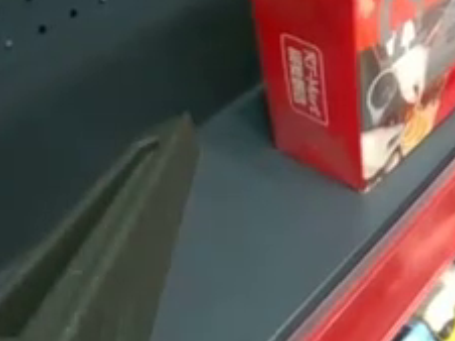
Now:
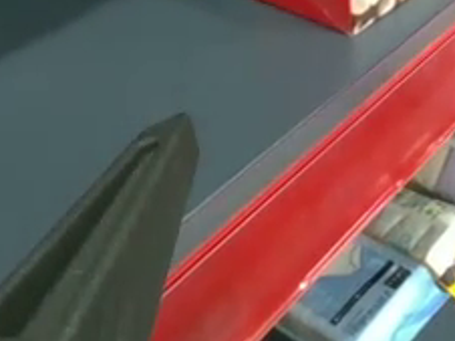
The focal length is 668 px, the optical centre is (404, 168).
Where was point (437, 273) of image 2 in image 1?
[435, 329]
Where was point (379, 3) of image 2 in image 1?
[386, 164]
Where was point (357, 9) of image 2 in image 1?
[368, 174]
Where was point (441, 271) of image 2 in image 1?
[439, 326]
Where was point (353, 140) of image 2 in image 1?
[365, 294]
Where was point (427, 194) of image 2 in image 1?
hidden
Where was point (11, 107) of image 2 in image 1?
hidden
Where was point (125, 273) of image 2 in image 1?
on the gripper
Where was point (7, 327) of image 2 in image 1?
on the gripper
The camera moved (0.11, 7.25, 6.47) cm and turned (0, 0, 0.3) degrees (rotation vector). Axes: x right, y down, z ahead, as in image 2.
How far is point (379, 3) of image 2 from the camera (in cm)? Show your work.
Same point in image 1: (386, 164)
Lens distortion: small
Corrected for the turn = (386, 164) rotated by (0, 0, -0.3) degrees = (386, 164)
Shift in y = 164 - 3 = 161 px
Pixels from centre = 164 - 168 = -4 px
Depth = (focal length * move down - pixels from centre * move ahead) / shift = (668 * 7.25 - (-4) * 6.47) / 161 = (4843 - (-25.88)) / 161 = 4868.88 / 161 = 30.2 cm
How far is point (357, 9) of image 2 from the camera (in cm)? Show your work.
Same point in image 1: (368, 174)
Lens distortion: small
Corrected for the turn = (368, 174) rotated by (0, 0, -0.3) degrees = (368, 174)
Shift in y = 174 - 9 = 165 px
Pixels from centre = 174 - 168 = 6 px
Depth = (focal length * move down - pixels from centre * move ahead) / shift = (668 * 7.25 - 6 * 6.47) / 165 = (4843 - 38.82) / 165 = 4804.18 / 165 = 29.1 cm
